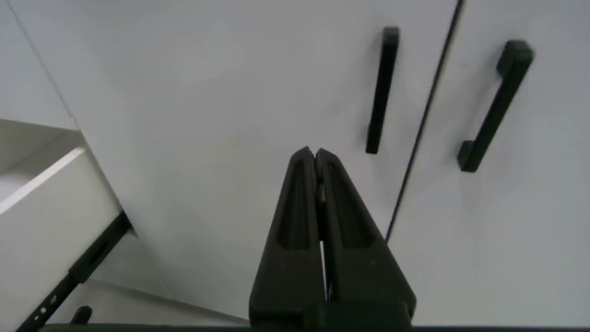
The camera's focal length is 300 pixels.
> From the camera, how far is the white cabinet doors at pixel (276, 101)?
The white cabinet doors at pixel (276, 101) sits about 286 mm away.
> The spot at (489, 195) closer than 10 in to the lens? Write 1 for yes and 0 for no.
0
